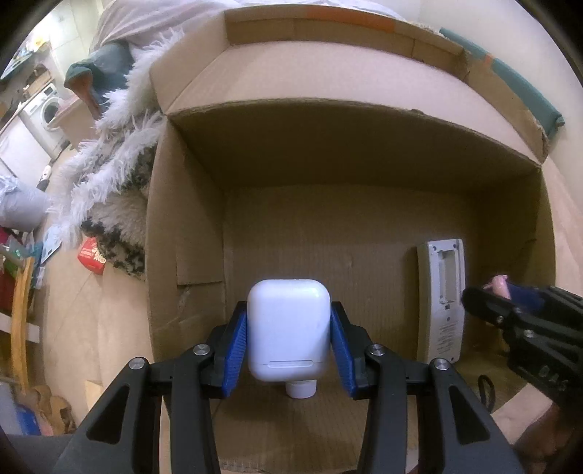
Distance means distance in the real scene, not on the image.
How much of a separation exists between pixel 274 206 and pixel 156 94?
0.413 ft

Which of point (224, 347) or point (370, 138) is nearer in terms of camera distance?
point (224, 347)

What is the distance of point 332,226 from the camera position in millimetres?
181

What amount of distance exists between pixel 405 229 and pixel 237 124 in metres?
0.160

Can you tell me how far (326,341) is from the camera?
9.7 cm

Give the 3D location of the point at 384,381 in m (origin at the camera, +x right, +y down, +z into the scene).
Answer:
(0.029, 0.040, 0.055)

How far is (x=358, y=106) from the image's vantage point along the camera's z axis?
84 millimetres

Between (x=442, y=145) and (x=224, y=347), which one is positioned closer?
(x=224, y=347)

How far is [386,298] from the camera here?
0.173 meters

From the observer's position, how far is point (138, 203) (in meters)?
0.152

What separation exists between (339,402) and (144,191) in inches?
8.77

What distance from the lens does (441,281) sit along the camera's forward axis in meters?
0.159

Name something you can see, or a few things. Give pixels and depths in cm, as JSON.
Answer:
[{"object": "white earbud case", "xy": [288, 328], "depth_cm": 9.7}, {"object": "cardboard box", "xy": [182, 233], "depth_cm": 10.8}]

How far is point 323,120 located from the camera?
94 millimetres

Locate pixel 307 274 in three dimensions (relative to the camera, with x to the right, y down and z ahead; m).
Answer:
(0.015, 0.021, 0.177)

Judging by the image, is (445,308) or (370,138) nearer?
(370,138)

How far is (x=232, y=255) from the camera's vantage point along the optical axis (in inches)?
7.05

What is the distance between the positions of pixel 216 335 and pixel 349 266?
0.404 feet
